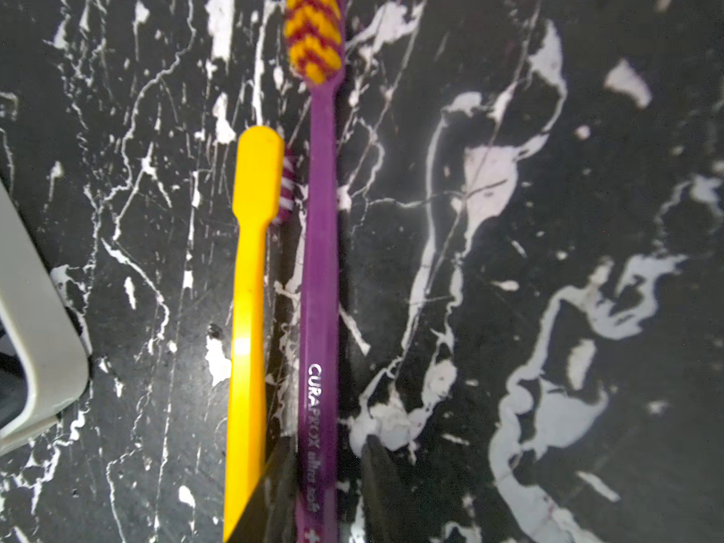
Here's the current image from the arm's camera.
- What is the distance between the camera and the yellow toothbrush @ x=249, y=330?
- Roughly 78 mm
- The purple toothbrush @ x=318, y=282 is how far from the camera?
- Roughly 83 mm
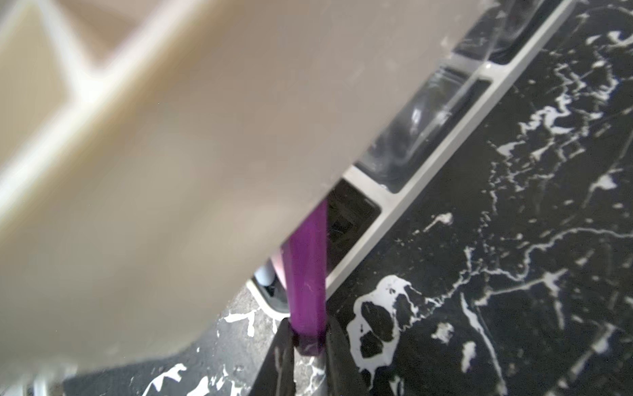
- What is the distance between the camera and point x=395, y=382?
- Roughly 95 mm
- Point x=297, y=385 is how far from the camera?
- Roughly 104 mm
